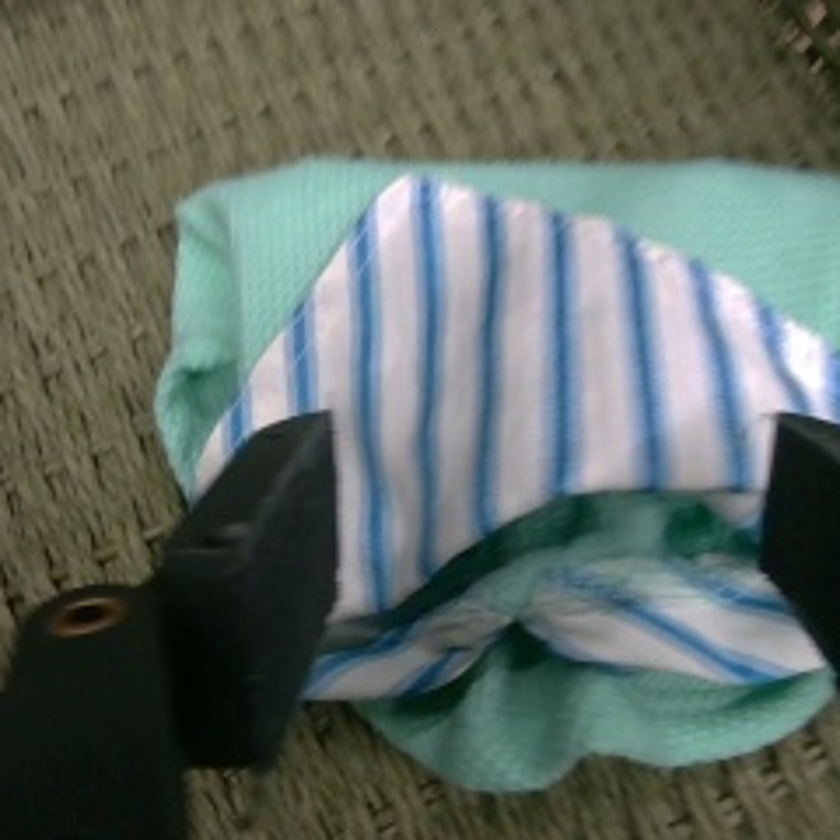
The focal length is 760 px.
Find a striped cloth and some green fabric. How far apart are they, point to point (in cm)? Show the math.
Striped cloth: at (533, 362), depth ≈ 14.0 cm
Green fabric: at (778, 225), depth ≈ 15.8 cm
Difference in the image plane ≈ 6.0 cm
Depth difference = 15.8 - 14.0 = 1.8 cm
Distance = √(difference in the image plane² + depth difference²) = √(6.0² + 1.8²) = 6.3 cm
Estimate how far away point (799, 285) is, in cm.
15.4
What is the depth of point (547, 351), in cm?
14.0
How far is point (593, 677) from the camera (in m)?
0.135
